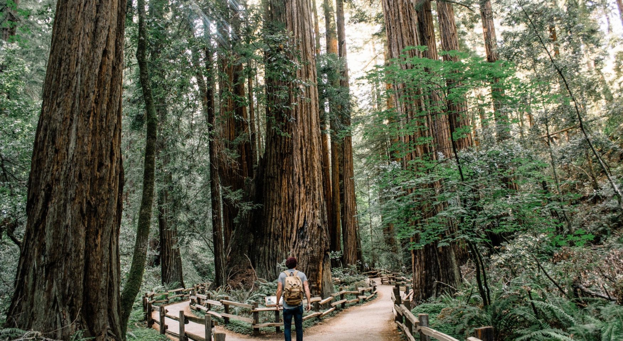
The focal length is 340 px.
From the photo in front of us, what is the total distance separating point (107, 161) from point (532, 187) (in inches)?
395

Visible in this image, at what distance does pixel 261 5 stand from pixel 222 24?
529 centimetres

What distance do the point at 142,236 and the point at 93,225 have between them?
1788 mm

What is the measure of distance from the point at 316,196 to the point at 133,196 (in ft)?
35.3

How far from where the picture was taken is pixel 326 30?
1756 centimetres

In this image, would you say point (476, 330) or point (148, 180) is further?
point (148, 180)

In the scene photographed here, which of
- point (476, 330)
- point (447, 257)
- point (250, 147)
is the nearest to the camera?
point (476, 330)

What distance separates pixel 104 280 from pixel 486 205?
207 inches

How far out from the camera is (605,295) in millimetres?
5113

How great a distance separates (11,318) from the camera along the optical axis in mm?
3430

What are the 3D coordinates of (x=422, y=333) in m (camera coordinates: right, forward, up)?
(1.55, 4.68, -2.27)

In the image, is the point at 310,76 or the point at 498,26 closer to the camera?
the point at 310,76

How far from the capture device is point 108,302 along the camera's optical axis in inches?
154

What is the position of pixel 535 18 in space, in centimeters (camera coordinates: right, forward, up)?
(657, 985, 447)

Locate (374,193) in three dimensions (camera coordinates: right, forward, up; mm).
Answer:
(1795, 9492, -649)

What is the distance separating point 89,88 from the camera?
12.8 feet

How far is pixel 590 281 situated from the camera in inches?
220

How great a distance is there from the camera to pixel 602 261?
6.53 metres

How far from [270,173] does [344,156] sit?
323 inches

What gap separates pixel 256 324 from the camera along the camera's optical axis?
746 cm

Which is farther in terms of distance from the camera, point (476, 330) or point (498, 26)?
point (498, 26)

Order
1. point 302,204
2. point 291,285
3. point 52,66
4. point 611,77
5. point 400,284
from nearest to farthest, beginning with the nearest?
point 52,66 → point 291,285 → point 302,204 → point 400,284 → point 611,77

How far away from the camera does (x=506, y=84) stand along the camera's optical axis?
4.95 meters
